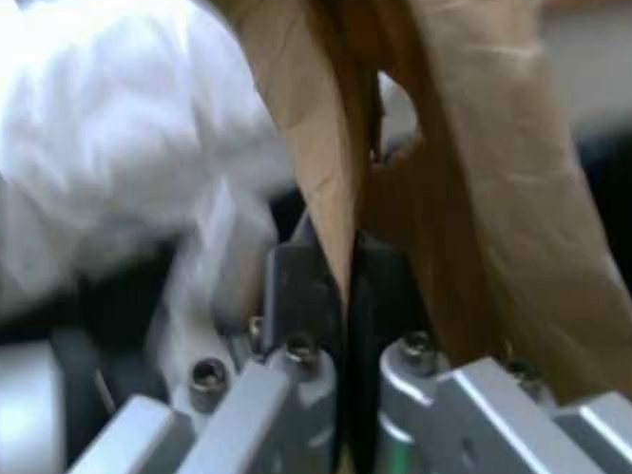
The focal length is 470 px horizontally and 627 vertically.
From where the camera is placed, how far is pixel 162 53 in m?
0.53

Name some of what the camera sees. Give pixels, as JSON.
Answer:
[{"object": "paper bag", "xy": [486, 171]}]

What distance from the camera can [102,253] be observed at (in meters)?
0.55

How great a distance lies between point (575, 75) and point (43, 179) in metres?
0.64

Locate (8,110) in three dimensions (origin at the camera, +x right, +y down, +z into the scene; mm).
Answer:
(-322, -100, 459)

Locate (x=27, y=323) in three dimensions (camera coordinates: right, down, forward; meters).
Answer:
(-0.356, 0.080, 0.541)

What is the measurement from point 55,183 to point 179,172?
139 mm

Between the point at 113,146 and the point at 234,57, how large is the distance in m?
0.17

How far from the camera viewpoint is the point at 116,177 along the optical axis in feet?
1.71

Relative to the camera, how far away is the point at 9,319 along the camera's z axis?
1.732 ft

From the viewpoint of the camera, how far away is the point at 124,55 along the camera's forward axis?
0.52 m

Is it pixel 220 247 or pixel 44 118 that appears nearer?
pixel 220 247

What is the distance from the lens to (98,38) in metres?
0.51

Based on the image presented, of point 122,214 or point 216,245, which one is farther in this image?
point 122,214

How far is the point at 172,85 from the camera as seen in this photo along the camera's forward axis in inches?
21.12

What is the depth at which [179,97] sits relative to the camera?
1.772 ft

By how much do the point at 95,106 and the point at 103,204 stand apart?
0.08 m

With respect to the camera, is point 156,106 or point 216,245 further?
point 156,106
